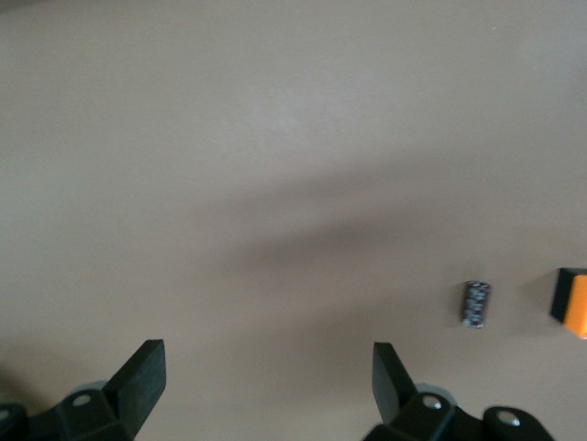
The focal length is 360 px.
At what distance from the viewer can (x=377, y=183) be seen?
0.484 meters

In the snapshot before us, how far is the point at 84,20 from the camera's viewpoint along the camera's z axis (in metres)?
0.446

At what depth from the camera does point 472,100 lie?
0.459 meters

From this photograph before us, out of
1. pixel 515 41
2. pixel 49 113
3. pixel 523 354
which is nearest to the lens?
pixel 515 41

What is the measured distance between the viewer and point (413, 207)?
0.490 m

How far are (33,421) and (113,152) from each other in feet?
1.453

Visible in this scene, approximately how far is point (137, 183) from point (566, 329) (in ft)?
2.171

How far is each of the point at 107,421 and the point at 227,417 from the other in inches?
20.95

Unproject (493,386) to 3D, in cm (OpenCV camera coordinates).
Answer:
(31.0, 25.7, 54.9)

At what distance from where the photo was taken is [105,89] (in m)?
0.463

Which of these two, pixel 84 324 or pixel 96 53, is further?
pixel 84 324

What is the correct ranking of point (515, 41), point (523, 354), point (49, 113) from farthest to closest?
1. point (523, 354)
2. point (49, 113)
3. point (515, 41)

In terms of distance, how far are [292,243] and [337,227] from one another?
69mm

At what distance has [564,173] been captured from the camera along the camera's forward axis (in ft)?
1.564

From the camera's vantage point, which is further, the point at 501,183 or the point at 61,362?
the point at 61,362

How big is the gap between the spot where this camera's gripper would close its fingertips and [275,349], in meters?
0.401

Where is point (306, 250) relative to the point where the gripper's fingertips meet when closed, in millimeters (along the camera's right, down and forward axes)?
(26, -19, 342)

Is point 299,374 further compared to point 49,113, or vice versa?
point 299,374

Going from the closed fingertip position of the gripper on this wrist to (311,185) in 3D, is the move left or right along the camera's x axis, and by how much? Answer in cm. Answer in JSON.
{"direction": "right", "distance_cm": 3.2}

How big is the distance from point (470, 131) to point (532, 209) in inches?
5.64

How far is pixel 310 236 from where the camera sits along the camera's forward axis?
0.501m

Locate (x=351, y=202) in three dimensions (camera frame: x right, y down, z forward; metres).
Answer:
(0.077, -0.027, 0.490)

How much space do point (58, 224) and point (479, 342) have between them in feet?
2.112

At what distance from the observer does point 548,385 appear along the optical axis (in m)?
0.547

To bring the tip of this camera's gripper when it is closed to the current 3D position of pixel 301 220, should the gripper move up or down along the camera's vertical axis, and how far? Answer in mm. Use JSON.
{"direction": "up", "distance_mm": 61}

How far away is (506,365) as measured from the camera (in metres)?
0.541

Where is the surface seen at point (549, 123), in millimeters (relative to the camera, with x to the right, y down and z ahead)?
(335, -129, 463)
